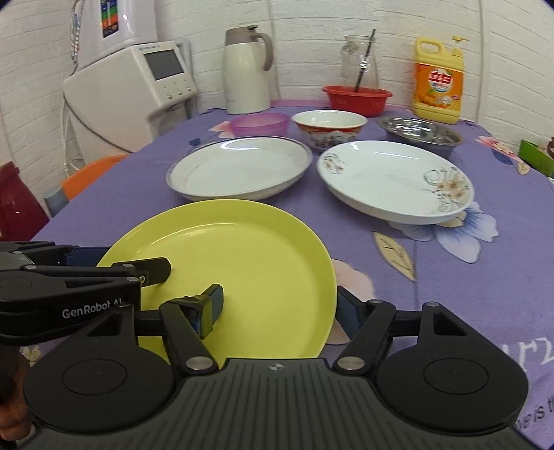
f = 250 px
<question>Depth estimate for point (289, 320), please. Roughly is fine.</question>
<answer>Approximately 0.13 metres.</answer>
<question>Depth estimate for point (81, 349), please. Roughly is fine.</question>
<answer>Approximately 0.05 metres.</answer>
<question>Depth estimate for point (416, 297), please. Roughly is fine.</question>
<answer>Approximately 0.16 metres.</answer>
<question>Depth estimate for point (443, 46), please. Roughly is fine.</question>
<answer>Approximately 0.45 metres.</answer>
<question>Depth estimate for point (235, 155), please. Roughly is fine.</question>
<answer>Approximately 0.35 metres.</answer>
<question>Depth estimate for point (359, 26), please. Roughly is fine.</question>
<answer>Approximately 0.55 metres.</answer>
